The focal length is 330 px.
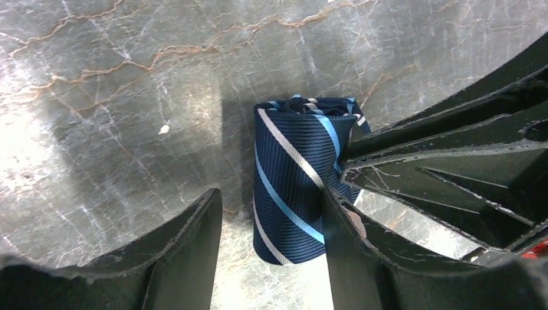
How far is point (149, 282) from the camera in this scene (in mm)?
61

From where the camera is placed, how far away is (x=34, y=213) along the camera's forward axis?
0.409 ft

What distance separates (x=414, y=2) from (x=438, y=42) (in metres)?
0.034

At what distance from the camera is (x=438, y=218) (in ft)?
0.501

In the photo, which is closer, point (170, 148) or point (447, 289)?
point (447, 289)

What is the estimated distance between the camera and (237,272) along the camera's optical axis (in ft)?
0.578

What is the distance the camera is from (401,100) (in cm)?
21.0

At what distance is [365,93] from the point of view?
19.3 centimetres

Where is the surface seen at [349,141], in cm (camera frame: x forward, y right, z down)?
(16.0, 3.7, -0.6)

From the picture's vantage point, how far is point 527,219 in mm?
131

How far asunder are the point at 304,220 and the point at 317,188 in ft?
0.050

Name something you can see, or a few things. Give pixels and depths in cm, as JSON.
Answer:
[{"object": "coil", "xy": [291, 176], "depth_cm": 13.5}]

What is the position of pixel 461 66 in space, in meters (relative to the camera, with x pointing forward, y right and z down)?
(0.233, 0.133, -0.063)

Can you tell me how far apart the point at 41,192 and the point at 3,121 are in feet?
0.093

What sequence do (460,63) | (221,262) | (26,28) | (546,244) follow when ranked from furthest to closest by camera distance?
(460,63)
(221,262)
(546,244)
(26,28)

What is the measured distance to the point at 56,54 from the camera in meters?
0.117

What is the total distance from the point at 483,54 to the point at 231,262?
0.231 metres

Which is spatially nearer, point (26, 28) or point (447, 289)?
point (447, 289)
